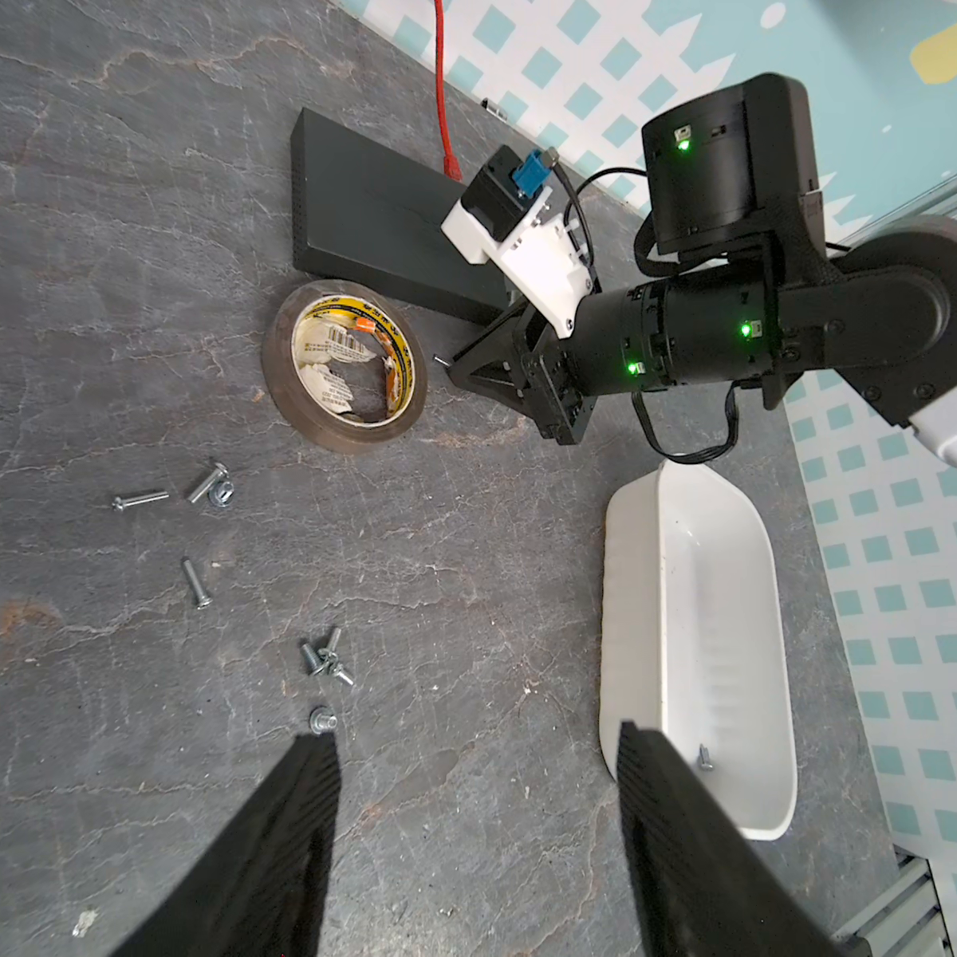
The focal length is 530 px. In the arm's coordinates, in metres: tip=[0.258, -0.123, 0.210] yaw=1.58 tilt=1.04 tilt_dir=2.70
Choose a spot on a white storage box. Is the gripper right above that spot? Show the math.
White storage box: at (695, 663)
Going straight down, the gripper lands at: (213, 738)
Offset right in the picture ≈ 0.379 m
Offset up in the picture ≈ 0.049 m
Picture right, in the arm's axes = (cos(yaw), sin(yaw)) = (cos(1.58), sin(1.58)) = (-0.009, 1.000)
Picture up, in the arm's axes = (-sin(yaw), cos(yaw)) = (-1.000, -0.009)
Move = offset right · picture right + offset up · picture up = 0.379 · (-0.009, 1.000) + 0.049 · (-1.000, -0.009) = (-0.052, 0.379) m
Goal = tip + move = (0.258, -0.123) + (-0.052, 0.379) = (0.206, 0.256) m
Length of the move = √((-0.052)² + 0.379²) = 0.383 m
Lined up (within 0.02 m)? 0.383 ≥ 0.02, so no
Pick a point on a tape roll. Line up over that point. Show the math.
Tape roll: at (338, 330)
Going straight down, the gripper lands at: (213, 738)
Offset right in the picture ≈ 0.032 m
Offset up in the picture ≈ 0.216 m
Picture right, in the arm's axes = (cos(yaw), sin(yaw)) = (cos(1.58), sin(1.58)) = (-0.009, 1.000)
Picture up, in the arm's axes = (-sin(yaw), cos(yaw)) = (-1.000, -0.009)
Move = offset right · picture right + offset up · picture up = 0.032 · (-0.009, 1.000) + 0.216 · (-1.000, -0.009) = (-0.216, 0.030) m
Goal = tip + move = (0.258, -0.123) + (-0.216, 0.030) = (0.042, -0.093) m
Length of the move = √((-0.216)² + 0.030²) = 0.218 m
Lined up before moving (within 0.02 m)? 0.218 ≥ 0.02, so no
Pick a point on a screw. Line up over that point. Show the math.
Screw: at (147, 496)
Going straight down, the gripper lands at: (213, 738)
Offset right in the picture ≈ -0.047 m
Offset up in the picture ≈ 0.097 m
Picture right, in the arm's axes = (cos(yaw), sin(yaw)) = (cos(1.58), sin(1.58)) = (-0.009, 1.000)
Picture up, in the arm's axes = (-sin(yaw), cos(yaw)) = (-1.000, -0.009)
Move = offset right · picture right + offset up · picture up = -0.047 · (-0.009, 1.000) + 0.097 · (-1.000, -0.009) = (-0.097, -0.048) m
Goal = tip + move = (0.258, -0.123) + (-0.097, -0.048) = (0.161, -0.171) m
Length of the move = √((-0.097)² + (-0.048)²) = 0.108 m
Lined up before moving (within 0.02 m)? 0.108 ≥ 0.02, so no
